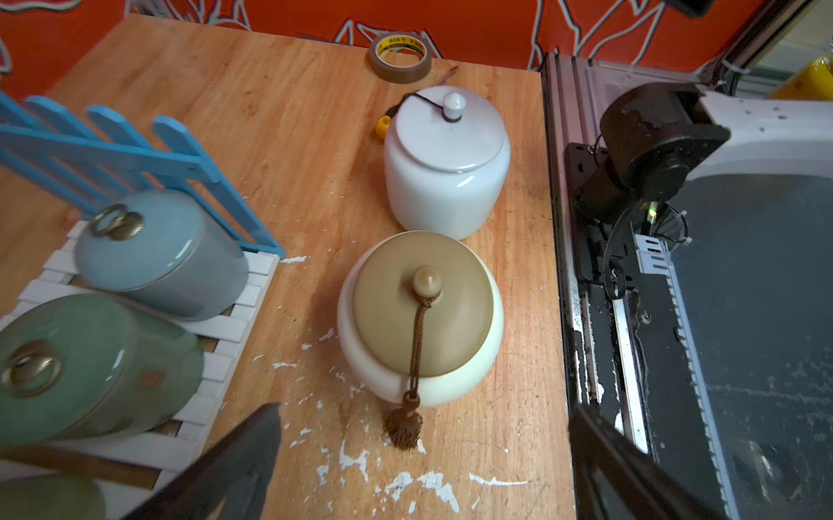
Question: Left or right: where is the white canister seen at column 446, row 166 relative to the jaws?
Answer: I'm going with right.

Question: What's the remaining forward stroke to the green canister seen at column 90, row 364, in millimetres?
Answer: About 58 millimetres.

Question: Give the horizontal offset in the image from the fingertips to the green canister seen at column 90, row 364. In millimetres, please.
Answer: 188 millimetres left, more or less.

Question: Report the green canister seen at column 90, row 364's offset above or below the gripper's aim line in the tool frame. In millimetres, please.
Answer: It's 40 millimetres down in the gripper's frame.

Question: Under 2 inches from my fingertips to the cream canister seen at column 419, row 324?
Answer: no

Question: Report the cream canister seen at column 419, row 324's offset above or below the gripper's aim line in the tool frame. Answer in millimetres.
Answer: It's 34 millimetres down.

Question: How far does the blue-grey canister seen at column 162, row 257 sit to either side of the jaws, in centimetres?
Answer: 17.7 centimetres left, roughly.

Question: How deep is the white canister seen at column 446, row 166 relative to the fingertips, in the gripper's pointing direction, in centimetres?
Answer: Approximately 18.7 centimetres.

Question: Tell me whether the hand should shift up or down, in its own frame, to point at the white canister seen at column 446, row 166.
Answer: Move the gripper up.

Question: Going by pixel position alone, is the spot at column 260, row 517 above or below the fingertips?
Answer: In the image, the spot at column 260, row 517 is below the fingertips.

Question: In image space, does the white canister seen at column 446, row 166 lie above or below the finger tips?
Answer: The white canister seen at column 446, row 166 appears above the finger tips in the image.

